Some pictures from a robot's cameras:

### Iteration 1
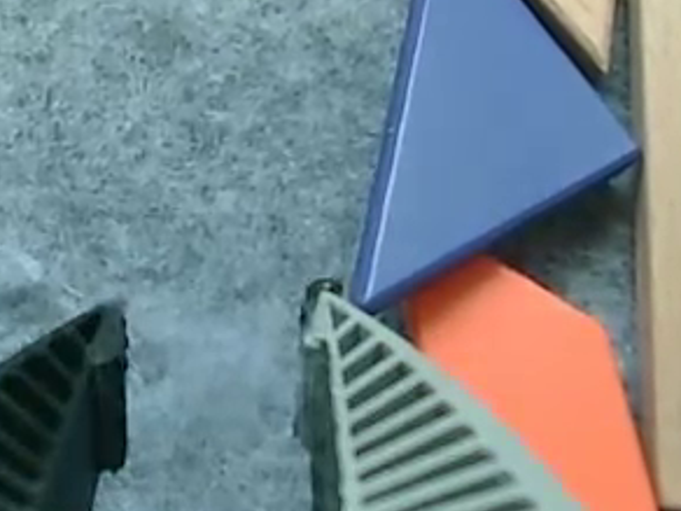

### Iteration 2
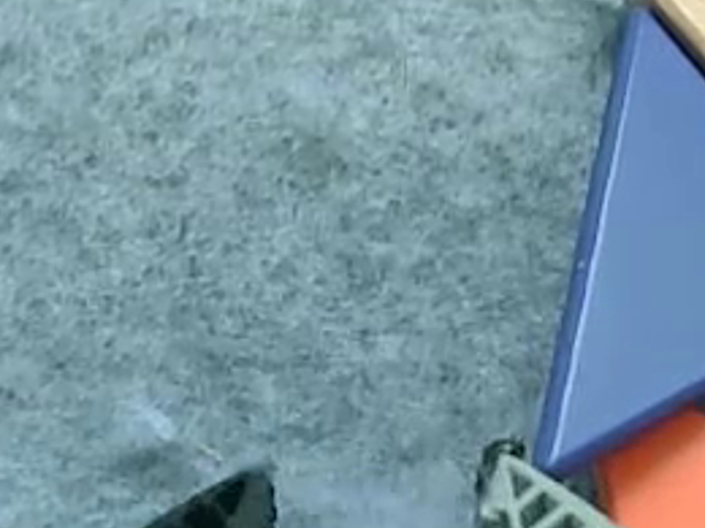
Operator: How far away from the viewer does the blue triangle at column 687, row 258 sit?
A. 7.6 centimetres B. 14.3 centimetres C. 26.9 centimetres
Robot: B
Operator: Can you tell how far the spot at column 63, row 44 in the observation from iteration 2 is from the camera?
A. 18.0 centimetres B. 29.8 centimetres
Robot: A
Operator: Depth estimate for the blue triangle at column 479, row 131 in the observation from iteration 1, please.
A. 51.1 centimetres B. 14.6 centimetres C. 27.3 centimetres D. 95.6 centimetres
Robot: B
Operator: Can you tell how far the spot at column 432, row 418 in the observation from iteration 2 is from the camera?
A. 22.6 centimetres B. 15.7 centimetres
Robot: B
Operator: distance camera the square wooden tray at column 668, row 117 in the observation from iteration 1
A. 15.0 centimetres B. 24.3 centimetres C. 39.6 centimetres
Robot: A
